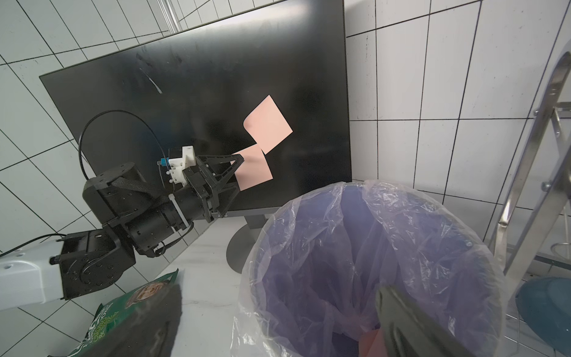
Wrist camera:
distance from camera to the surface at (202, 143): 435 millimeters
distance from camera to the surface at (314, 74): 353 millimeters
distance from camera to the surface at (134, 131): 446 millimeters
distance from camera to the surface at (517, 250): 220 millimeters
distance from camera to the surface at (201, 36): 348 millimeters
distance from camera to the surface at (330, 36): 328 millimeters
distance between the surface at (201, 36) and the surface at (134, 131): 251 millimeters
